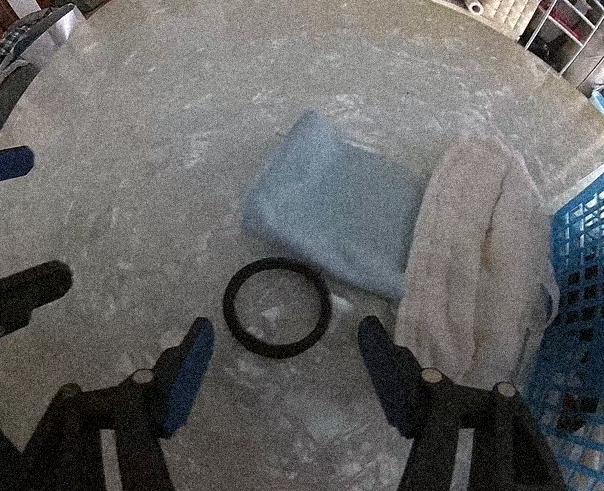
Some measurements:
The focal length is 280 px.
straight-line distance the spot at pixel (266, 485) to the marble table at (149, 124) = 16.3 centimetres.
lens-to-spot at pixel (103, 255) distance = 9.2 centimetres.
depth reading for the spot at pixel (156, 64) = 12.5 centimetres.
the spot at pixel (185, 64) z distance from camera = 12.3 centimetres.
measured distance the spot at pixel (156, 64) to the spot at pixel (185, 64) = 2.3 centimetres.
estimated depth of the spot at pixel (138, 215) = 9.7 centimetres.
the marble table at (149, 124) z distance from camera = 10.9 centimetres.
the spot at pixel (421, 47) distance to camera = 14.0 centimetres.
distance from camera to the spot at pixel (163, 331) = 8.6 centimetres.
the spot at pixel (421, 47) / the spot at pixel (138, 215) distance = 19.8 centimetres.
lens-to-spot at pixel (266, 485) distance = 7.0 centimetres.
